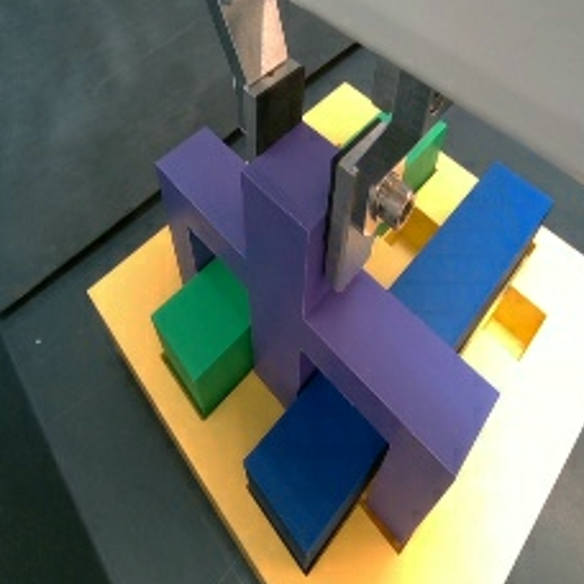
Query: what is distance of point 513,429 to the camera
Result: ~19.5 centimeters
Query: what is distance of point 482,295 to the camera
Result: ~19.8 centimeters
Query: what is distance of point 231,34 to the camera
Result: ~12.0 centimeters
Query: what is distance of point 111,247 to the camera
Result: ~32.0 centimeters
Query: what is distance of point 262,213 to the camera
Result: ~13.3 centimeters
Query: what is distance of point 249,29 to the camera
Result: ~12.3 centimeters
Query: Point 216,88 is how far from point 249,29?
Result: ~25.7 centimeters
